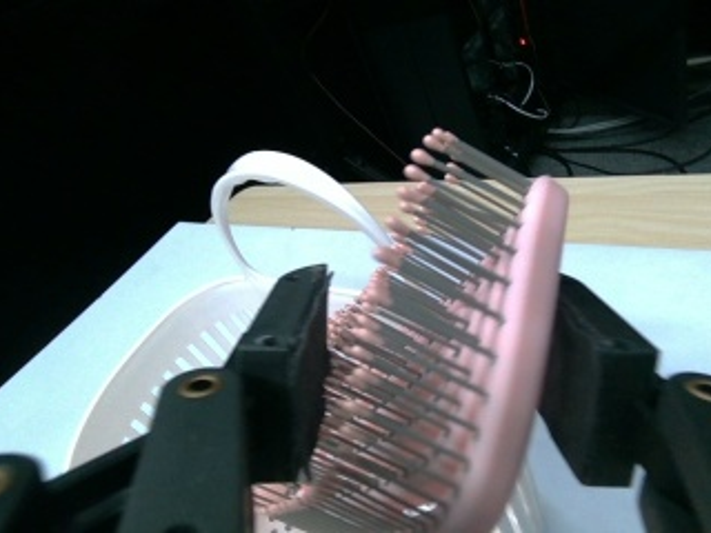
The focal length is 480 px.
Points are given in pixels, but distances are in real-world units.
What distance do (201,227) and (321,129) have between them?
32.76 inches

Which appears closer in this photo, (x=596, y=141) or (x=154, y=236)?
(x=154, y=236)

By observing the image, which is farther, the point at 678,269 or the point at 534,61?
the point at 534,61

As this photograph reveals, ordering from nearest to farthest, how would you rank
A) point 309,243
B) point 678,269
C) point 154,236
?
point 678,269, point 309,243, point 154,236

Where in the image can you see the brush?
(496,289)

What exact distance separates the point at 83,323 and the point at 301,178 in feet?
1.423

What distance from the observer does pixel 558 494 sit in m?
0.189

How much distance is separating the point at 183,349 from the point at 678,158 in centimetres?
146.3

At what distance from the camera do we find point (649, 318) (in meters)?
0.228

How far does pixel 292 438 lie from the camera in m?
0.073

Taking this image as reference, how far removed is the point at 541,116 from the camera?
1.427m

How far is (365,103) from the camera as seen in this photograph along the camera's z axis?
4.281 feet

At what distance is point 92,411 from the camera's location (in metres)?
0.189

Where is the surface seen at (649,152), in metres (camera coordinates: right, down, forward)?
(0.839, -0.326, 1.331)

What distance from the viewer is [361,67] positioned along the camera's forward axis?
122.9 cm

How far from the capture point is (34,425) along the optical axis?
1.280 feet

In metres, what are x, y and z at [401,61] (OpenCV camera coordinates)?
(0.114, -0.512, 1.195)

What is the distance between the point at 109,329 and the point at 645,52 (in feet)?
4.547
